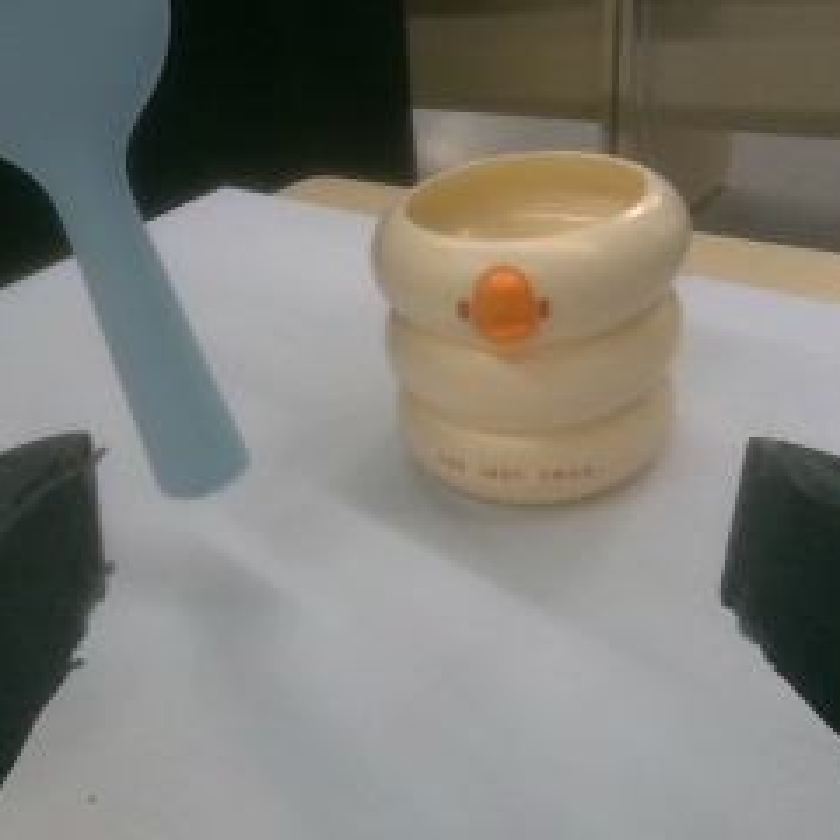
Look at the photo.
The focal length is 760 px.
Question: In this image, is the cup narrower than 76 millimetres?
Answer: no

Question: the depth at the cup?
Answer: 218 millimetres

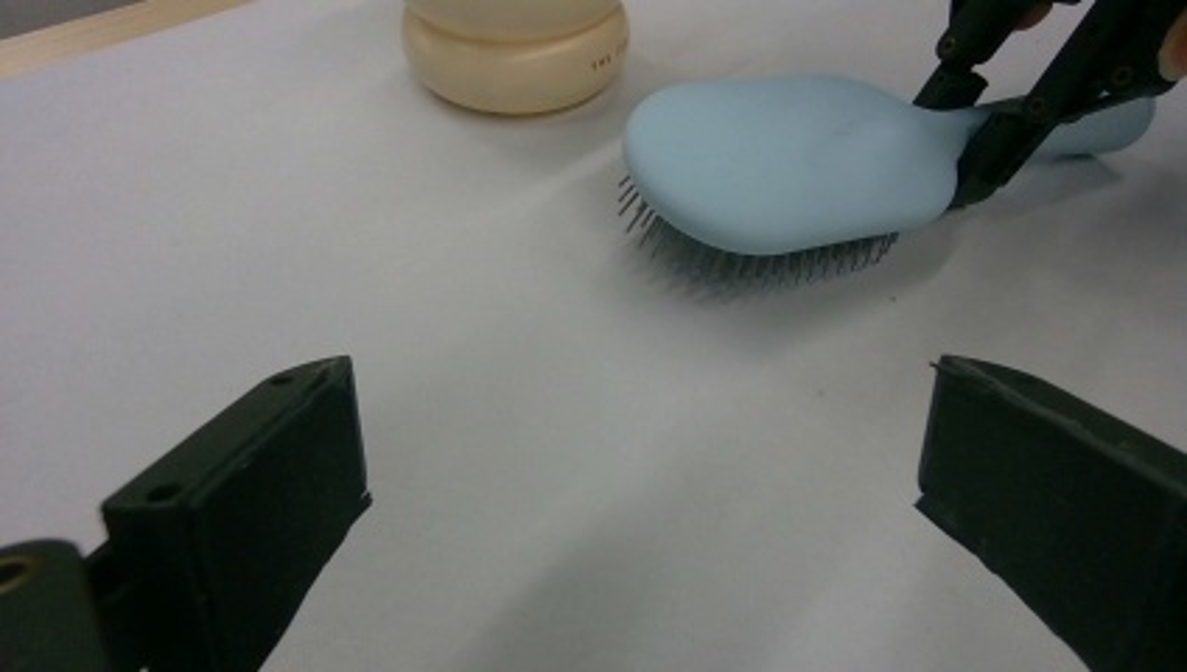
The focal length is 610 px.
Question: In this image, is the brush narrower than 100 millimetres?
Answer: yes

Question: the depth at the brush?
Answer: 189 millimetres

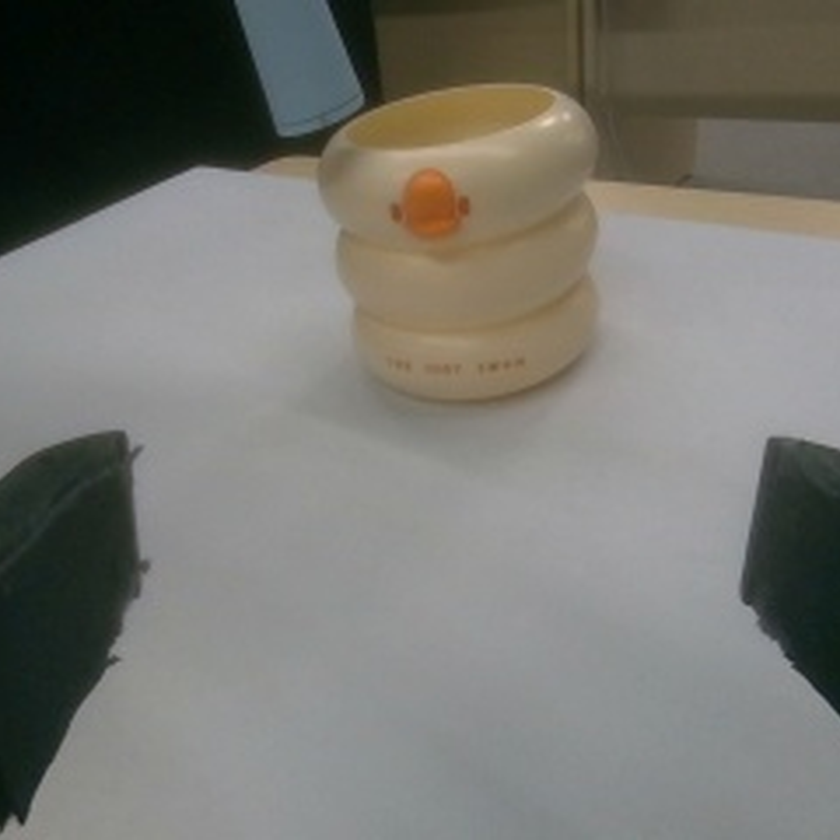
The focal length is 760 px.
Question: In this image, is the orange beak narrower than 41 millimetres?
Answer: yes

Question: the depth at the orange beak?
Answer: 247 millimetres

